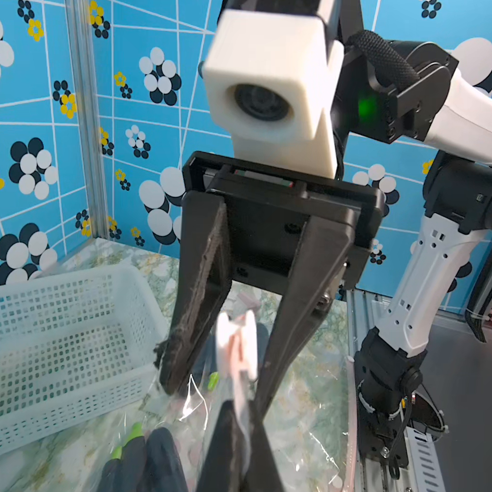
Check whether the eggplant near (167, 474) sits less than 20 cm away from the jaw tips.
no

